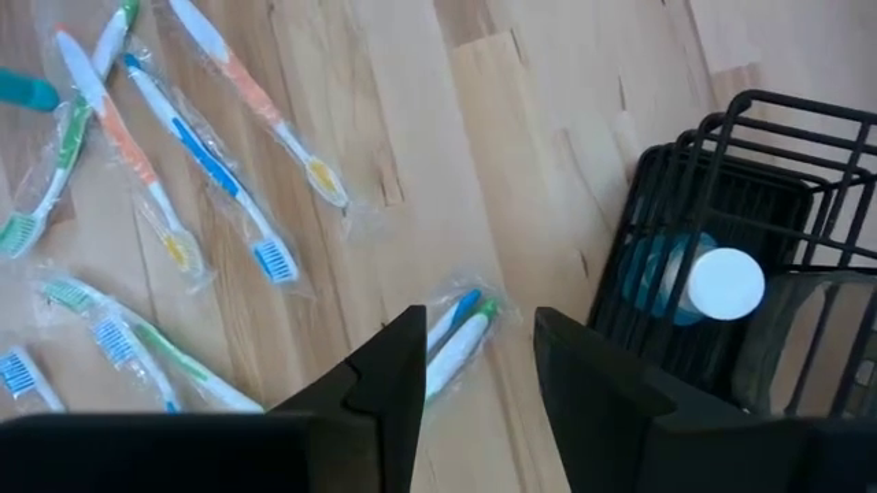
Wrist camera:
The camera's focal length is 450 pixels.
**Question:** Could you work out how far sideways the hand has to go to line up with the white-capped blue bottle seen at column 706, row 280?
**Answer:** 7.3 cm to the right

